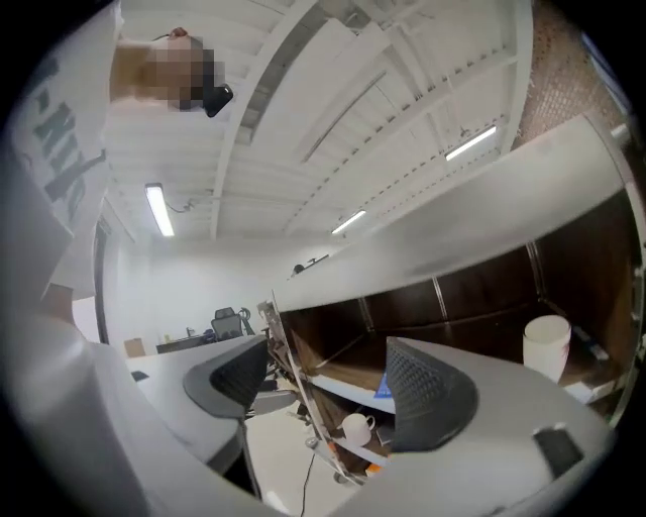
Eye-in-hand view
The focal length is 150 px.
Can you tell how far pixel (195,334) is from the camera? Use m. Just the number.
Answer:
2.17
1 meter — is pixel (238,259) closer than that to the camera?
Answer:
no
Where along the depth axis is pixel (219,157), counting from the camera? Use m. Just the number.
Answer:
1.49
Next, the distance between pixel (219,157) and pixel (238,259). Use m. Just the number.
Answer:
2.22
Which is closest to the camera between pixel (355,287) and pixel (246,190)?
Answer:
pixel (355,287)
